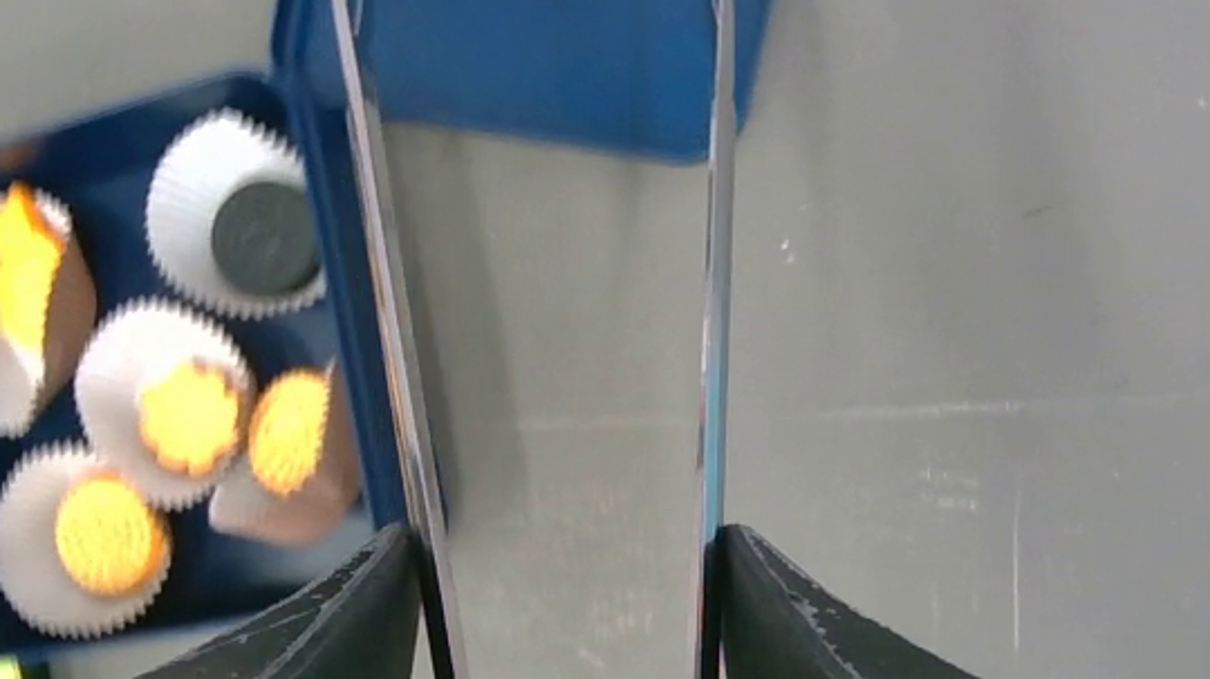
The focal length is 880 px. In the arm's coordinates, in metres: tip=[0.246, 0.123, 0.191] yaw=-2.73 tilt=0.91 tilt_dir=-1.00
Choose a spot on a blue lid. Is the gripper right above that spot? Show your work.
Blue lid: at (538, 10)
Going straight down, the gripper lands at: (675, 491)
Offset right in the image ≈ -0.051 m
Offset up in the image ≈ 0.179 m
Image right, in the arm's axes = (cos(yaw), sin(yaw)) = (cos(-2.73), sin(-2.73)) = (-0.916, -0.400)
Image up, in the arm's axes = (-sin(yaw), cos(yaw)) = (0.400, -0.916)
Move = offset right × image right + offset up × image up = -0.051 × (-0.916, -0.400) + 0.179 × (0.400, -0.916) = (0.118, -0.144) m
New position = tip + move = (0.246, 0.123) + (0.118, -0.144) = (0.364, -0.021) m
Length of the move = √(0.118² + (-0.144)²) = 0.186 m
Lined up (within 0.02 m)? 0.186 ≥ 0.02, so no
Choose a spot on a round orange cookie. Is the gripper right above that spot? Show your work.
Round orange cookie: at (290, 417)
Going straight down, the gripper lands at: (675, 491)
Offset right in the image ≈ -0.141 m
Offset up in the image ≈ 0.027 m
Image right, in the arm's axes = (cos(yaw), sin(yaw)) = (cos(-2.73), sin(-2.73)) = (-0.916, -0.400)
Image up, in the arm's axes = (-sin(yaw), cos(yaw)) = (0.400, -0.916)
Move = offset right × image right + offset up × image up = -0.141 × (-0.916, -0.400) + 0.027 × (0.400, -0.916) = (0.140, 0.032) m
New position = tip + move = (0.246, 0.123) + (0.140, 0.032) = (0.386, 0.155) m
Length of the move = √(0.140² + 0.032²) = 0.144 m
Lined up (within 0.02 m)? 0.144 ≥ 0.02, so no
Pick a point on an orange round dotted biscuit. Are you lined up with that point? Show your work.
Orange round dotted biscuit: at (110, 541)
Going straight down, the gripper lands at: (675, 491)
Offset right in the image ≈ -0.224 m
Offset up in the image ≈ -0.022 m
Image right, in the arm's axes = (cos(yaw), sin(yaw)) = (cos(-2.73), sin(-2.73)) = (-0.916, -0.400)
Image up, in the arm's axes = (-sin(yaw), cos(yaw)) = (0.400, -0.916)
Move = offset right × image right + offset up × image up = -0.224 × (-0.916, -0.400) + (-0.022) × (0.400, -0.916) = (0.196, 0.110) m
New position = tip + move = (0.246, 0.123) + (0.196, 0.110) = (0.442, 0.233) m
Length of the move = √(0.196² + 0.110²) = 0.225 m
Lined up (within 0.02 m)? 0.225 ≥ 0.02, so no
